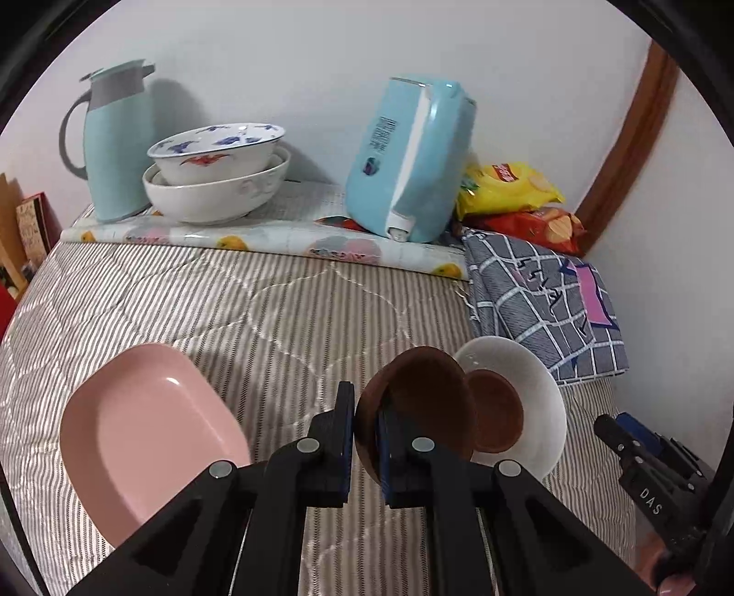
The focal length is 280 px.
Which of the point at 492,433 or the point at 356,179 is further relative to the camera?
the point at 356,179

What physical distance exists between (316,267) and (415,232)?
12.5 centimetres

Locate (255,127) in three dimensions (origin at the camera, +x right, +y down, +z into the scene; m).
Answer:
(-0.156, -0.281, 0.321)

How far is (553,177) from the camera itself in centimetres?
40.4

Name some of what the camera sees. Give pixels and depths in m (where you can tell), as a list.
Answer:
- dark brown bowl [422,404]: 0.133 m
- blue kettle [408,160]
- pink plate [141,440]: 0.147 m
- bed [275,312]: 0.256 m
- white bowl [536,390]: 0.208 m

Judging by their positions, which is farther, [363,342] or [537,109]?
[537,109]

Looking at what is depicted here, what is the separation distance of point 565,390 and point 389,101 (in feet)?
1.291

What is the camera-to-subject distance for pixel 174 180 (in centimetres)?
22.9

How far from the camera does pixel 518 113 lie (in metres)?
0.316

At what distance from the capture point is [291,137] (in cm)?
35.9

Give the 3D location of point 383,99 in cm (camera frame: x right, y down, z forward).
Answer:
(2.4, -25.3, 25.3)

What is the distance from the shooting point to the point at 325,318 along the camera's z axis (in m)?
0.264

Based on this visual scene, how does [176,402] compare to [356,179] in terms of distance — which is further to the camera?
[356,179]

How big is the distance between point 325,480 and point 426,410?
0.080 meters

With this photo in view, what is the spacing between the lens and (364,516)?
0.549 ft

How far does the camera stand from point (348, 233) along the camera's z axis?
0.301 metres

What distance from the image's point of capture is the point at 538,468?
15.8cm

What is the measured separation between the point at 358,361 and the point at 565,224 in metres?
0.333
